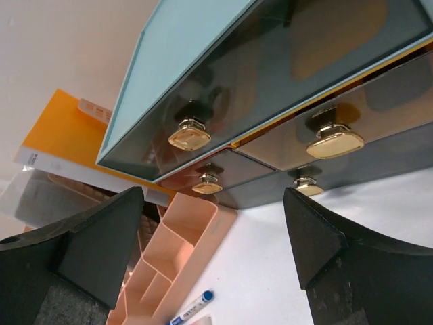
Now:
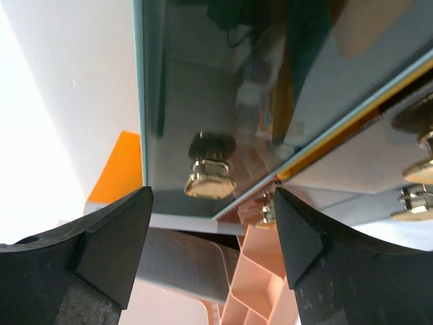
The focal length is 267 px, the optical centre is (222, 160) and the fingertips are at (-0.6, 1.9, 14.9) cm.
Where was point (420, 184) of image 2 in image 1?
[308, 169]
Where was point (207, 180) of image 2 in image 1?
[192, 132]
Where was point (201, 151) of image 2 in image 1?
[190, 113]
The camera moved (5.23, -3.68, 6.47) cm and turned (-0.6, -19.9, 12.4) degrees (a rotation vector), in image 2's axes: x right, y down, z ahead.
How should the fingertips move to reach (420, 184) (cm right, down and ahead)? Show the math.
In image 1: (308, 169)
Lens distortion: small
With the camera's turn undone = (308, 169) rotated by (0.6, 19.9, -12.4) degrees = (428, 134)
Parallax in y = 134 - 184 = -50 px
Pixels from centre = 134 - 160 = -26 px
Depth = (focal length * move down - pixels from centre * move ahead) / parallax = (267 * (-3.68) - (-26) * 6.47) / (-50) = (-982.56 - (-168.22)) / (-50) = -814.34 / (-50) = 16.3 cm
Right of the camera: about 12.3 cm
Down from the camera: about 1.5 cm
From the fingertips = (right, down, depth) - fingertips = (12.3, 1.5, 16.3) - (-0.6, 1.9, 14.9) = (12.9, -0.4, 1.4) cm
Between the fingers? no
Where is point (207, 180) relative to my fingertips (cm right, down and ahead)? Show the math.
In image 1: (192, 132)
Lens distortion: small
With the camera's turn undone = (192, 132) rotated by (0.6, 19.9, -12.4) degrees = (279, 126)
Parallax in x = 279 - 207 = 72 px
Pixels from centre = 279 - 222 = 57 px
Depth = (focal length * move right - pixels from centre * move ahead) / parallax = (267 * 5.23 - 57 * 6.47) / 72 = (1396.41 - 368.79) / 72 = 1027.62 / 72 = 14.3 cm
Right of the camera = (x - centre x) * depth / focal length = (207 - 222) * 14.3 / 267 = -0.8 cm
Down from the camera = (y - centre y) * depth / focal length = (180 - 160) * 14.3 / 267 = 1.1 cm
From the fingertips = (right, down, depth) - fingertips = (-0.8, 1.1, 14.3) - (-0.6, 1.9, 14.9) = (-0.2, -0.8, -0.6) cm
Between the fingers? maybe
